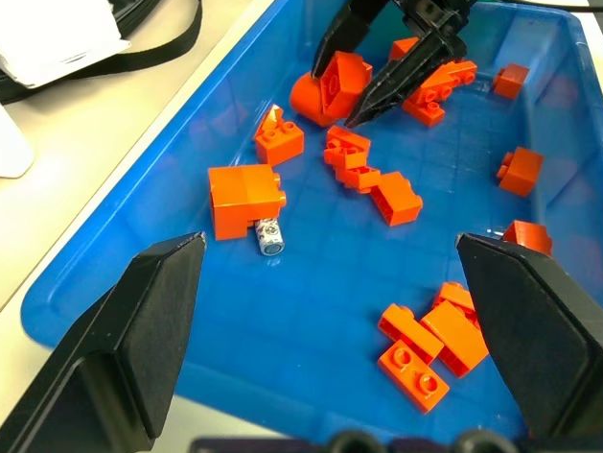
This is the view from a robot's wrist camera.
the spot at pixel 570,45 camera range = 272 mm
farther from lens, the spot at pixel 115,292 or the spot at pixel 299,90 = the spot at pixel 299,90
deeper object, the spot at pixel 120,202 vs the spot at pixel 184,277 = the spot at pixel 120,202
